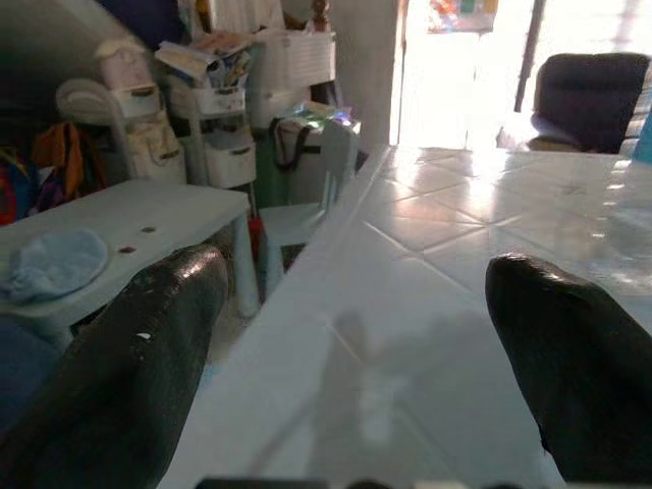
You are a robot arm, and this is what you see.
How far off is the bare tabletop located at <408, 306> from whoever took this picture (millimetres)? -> ~272 mm
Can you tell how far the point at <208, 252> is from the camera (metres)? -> ~0.095 m
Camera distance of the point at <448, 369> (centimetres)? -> ~21.7 cm
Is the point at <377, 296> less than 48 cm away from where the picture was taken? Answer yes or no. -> yes
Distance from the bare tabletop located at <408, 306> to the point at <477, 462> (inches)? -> ~4.6 in
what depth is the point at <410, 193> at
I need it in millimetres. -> ~495 mm
